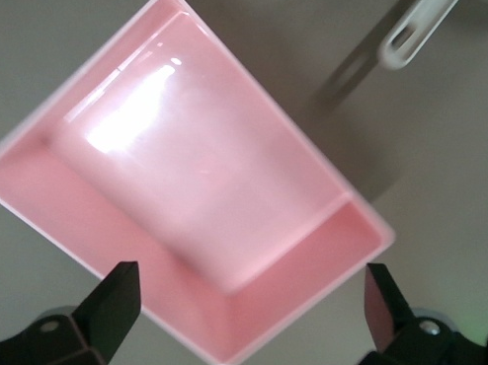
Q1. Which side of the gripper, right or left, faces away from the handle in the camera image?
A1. left

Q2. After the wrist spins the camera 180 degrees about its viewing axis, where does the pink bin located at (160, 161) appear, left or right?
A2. right

